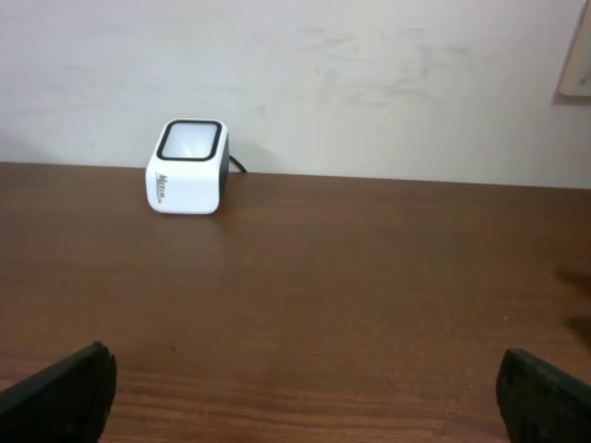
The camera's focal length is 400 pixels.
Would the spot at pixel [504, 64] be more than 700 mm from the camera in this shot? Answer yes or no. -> no
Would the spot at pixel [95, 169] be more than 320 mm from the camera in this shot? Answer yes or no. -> yes
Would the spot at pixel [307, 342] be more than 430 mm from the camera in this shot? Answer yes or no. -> no
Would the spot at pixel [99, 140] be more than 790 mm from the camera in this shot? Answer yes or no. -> no
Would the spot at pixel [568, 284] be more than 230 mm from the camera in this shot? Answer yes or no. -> yes
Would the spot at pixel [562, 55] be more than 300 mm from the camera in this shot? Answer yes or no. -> yes
